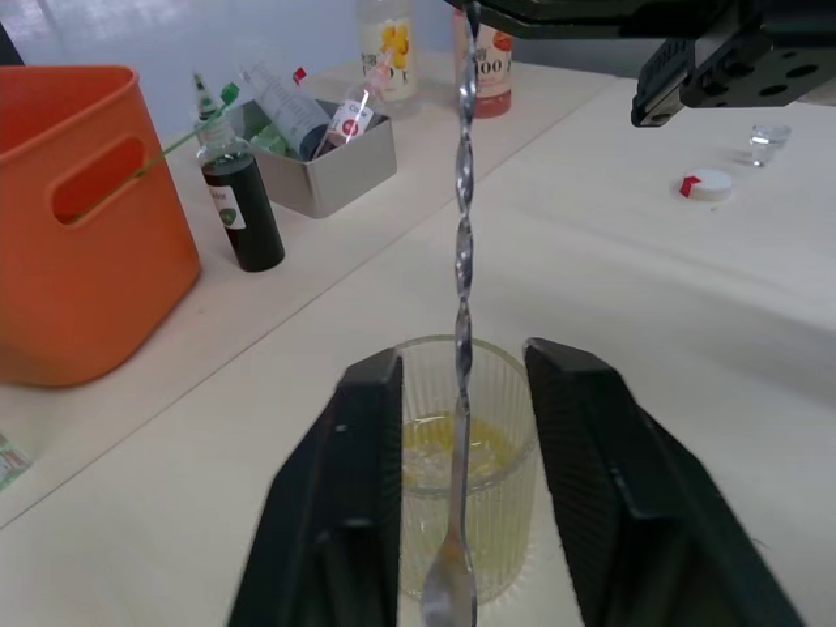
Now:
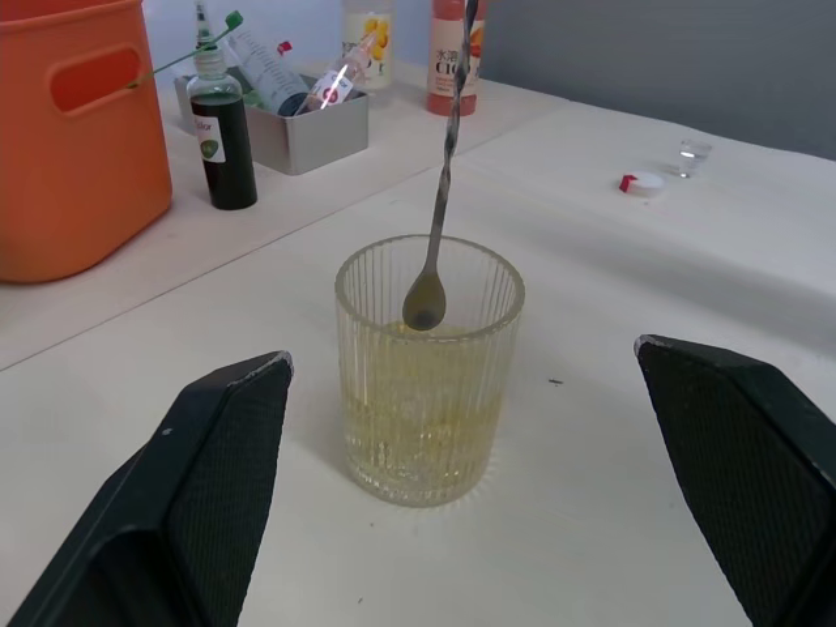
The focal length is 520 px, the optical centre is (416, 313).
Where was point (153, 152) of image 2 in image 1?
[172, 230]
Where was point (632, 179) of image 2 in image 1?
[695, 182]
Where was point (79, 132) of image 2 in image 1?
[90, 238]
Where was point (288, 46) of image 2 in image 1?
[302, 73]
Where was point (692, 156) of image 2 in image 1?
[767, 141]
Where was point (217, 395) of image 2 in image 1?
on the gripper
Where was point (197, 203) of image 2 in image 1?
[225, 265]
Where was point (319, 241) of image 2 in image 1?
[350, 301]
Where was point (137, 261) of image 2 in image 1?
[170, 346]
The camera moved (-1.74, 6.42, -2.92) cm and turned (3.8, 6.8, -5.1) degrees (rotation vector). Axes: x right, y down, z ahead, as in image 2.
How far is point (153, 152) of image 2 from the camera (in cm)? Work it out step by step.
In image 1: (172, 230)
Lens distortion: small
With the camera's turn undone = (172, 230) rotated by (-3.8, -6.8, 5.1) degrees = (102, 236)
Disparity in y = 236 − 152 = 84 px
Pixels from centre = 236 − 313 = -77 px
Depth = (focal length × move down − pixels from centre × move ahead) ÷ disparity = (520 × 6.42 − (-77) × (-2.92)) ÷ 84 = (3338.4 − 224.84) ÷ 84 = 3113.56 ÷ 84 = 37.1 cm
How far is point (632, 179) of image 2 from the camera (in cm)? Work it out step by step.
In image 1: (695, 182)
Lens distortion: small
With the camera's turn undone = (695, 182) rotated by (-3.8, -6.8, 5.1) degrees = (625, 245)
Disparity in y = 245 − 179 = 66 px
Pixels from centre = 245 − 313 = -68 px
Depth = (focal length × move down − pixels from centre × move ahead) ÷ disparity = (520 × 6.42 − (-68) × (-2.92)) ÷ 66 = (3338.4 − 198.56) ÷ 66 = 3139.84 ÷ 66 = 47.6 cm
